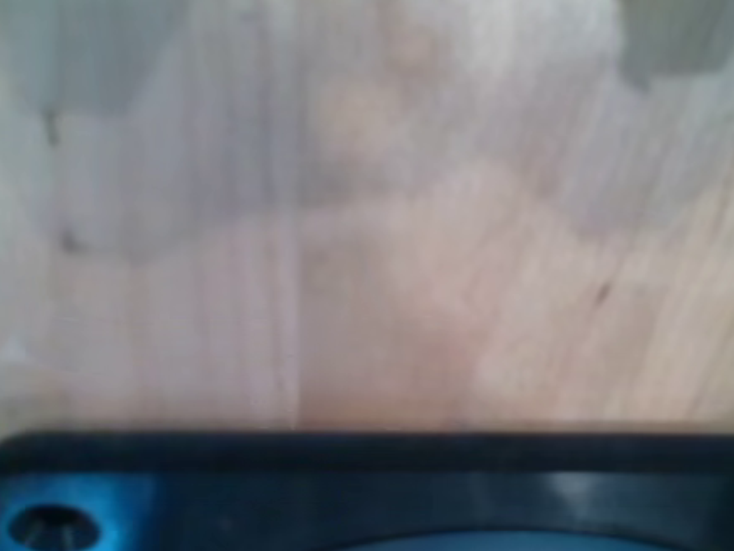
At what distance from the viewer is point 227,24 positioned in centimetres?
9.5

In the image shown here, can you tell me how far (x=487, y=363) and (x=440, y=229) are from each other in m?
0.02

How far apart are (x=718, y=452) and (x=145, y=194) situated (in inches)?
3.25

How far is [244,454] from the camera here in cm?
13.3

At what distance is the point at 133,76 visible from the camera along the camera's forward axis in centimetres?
9.8

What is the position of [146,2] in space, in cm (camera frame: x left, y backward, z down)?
(2.0, -9.4, -2.5)

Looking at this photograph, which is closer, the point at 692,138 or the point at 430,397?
the point at 692,138

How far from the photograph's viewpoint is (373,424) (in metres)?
0.13

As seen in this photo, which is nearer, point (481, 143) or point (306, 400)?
point (481, 143)

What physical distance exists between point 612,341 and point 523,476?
0.02 metres

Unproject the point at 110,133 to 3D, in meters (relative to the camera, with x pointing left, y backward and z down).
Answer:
(0.026, -0.102, -0.014)

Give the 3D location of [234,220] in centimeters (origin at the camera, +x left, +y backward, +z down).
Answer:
(1.4, -11.1, -0.6)

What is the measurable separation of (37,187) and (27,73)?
13 millimetres

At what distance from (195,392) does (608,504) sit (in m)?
0.06

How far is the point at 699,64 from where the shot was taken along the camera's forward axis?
101mm

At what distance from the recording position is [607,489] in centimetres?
13.6

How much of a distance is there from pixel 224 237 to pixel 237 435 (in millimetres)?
34

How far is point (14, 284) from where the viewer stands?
0.12m

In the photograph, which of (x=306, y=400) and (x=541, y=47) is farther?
(x=306, y=400)

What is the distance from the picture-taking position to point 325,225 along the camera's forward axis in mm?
112

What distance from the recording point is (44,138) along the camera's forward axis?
4.04 inches
